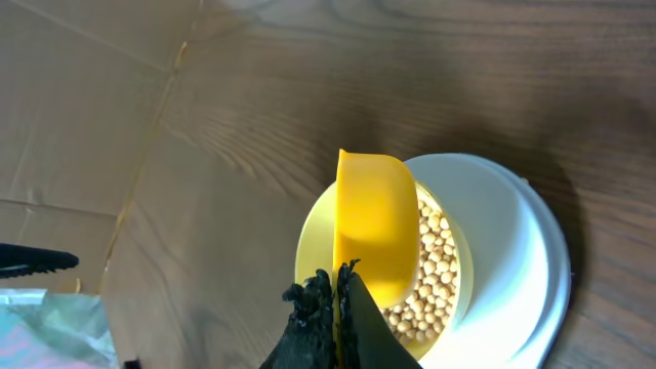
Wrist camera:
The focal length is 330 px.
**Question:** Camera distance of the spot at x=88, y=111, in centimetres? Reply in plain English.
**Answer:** The spot at x=88, y=111 sits 73.5 centimetres from the camera.

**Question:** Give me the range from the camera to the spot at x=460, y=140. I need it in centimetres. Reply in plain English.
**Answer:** Seen from the camera, the spot at x=460, y=140 lies at a depth of 26.1 centimetres.

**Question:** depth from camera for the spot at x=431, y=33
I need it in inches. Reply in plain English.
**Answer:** The range from the camera to the spot at x=431, y=33 is 12.1 inches.

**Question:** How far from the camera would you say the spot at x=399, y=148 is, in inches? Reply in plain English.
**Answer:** The distance from the camera to the spot at x=399, y=148 is 11.8 inches.

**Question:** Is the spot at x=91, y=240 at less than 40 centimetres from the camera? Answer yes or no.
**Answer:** no

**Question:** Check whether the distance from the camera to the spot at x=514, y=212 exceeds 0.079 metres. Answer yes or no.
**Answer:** yes

